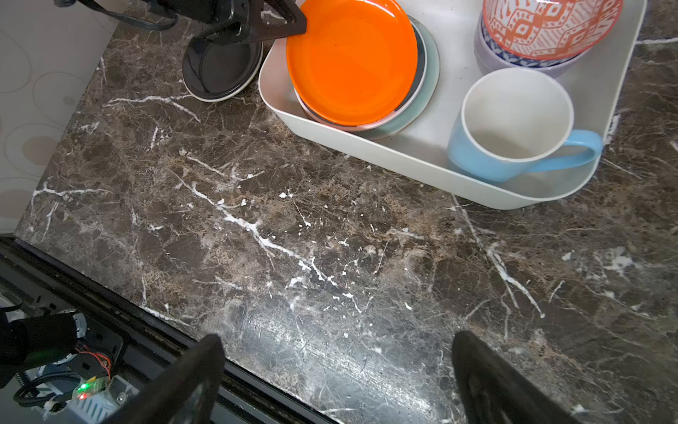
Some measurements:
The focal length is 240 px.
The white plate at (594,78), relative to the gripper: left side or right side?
Right
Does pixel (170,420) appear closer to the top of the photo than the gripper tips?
No
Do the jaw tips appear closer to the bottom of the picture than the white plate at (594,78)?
Yes
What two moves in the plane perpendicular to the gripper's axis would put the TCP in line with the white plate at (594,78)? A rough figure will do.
Right 27 centimeters; up 9 centimeters
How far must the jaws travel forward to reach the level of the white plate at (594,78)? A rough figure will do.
About 22 centimeters
